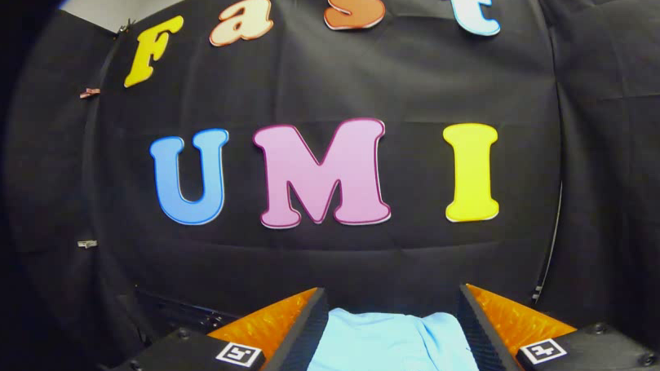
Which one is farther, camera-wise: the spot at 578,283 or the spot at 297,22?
The spot at 297,22.
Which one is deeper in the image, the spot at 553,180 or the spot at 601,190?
The spot at 553,180.
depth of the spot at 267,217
Roughly 72.1 centimeters.
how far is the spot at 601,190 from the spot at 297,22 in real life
Roughly 108.3 centimeters.
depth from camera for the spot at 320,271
Roughly 70.4 centimeters.
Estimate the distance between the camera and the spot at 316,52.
Roughly 68.8 centimeters.
